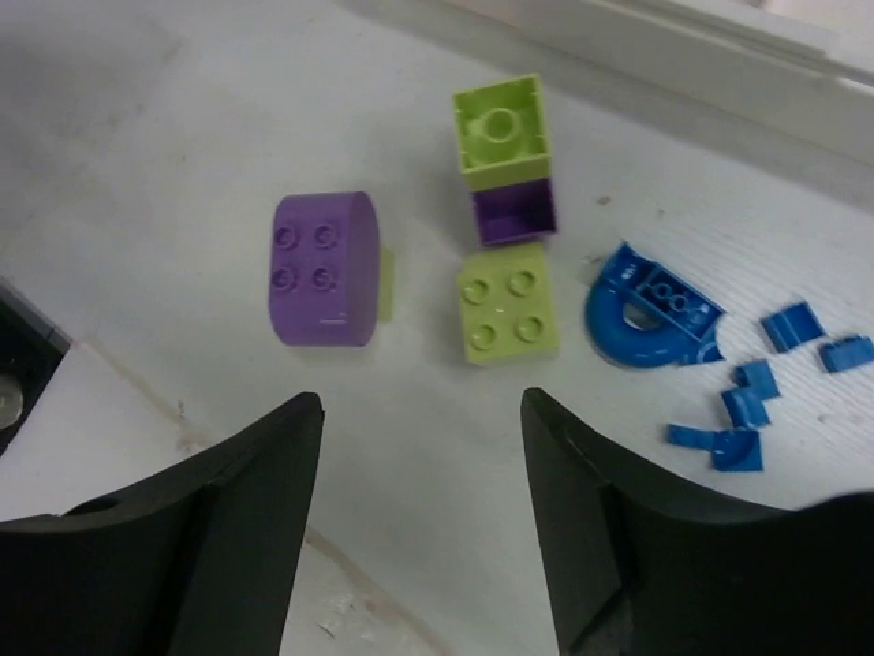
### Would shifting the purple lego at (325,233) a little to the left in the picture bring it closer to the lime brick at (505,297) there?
No.

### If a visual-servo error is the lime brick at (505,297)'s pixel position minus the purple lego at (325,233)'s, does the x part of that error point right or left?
Right.

